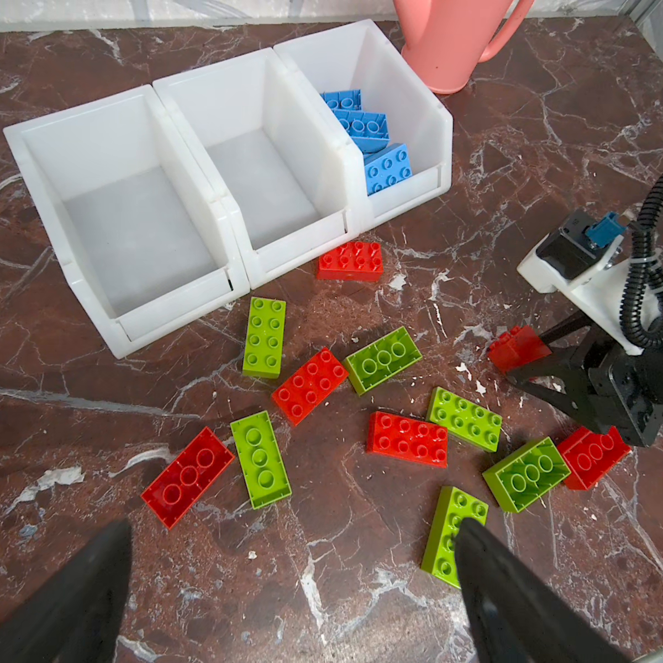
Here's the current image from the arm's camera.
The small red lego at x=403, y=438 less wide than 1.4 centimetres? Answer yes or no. no
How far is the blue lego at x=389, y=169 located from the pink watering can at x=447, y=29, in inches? ~7.9 inches
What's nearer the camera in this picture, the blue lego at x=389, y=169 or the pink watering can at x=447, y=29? the blue lego
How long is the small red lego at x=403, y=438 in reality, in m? ~0.067 metres
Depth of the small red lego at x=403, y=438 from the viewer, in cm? ~30.9 centimetres
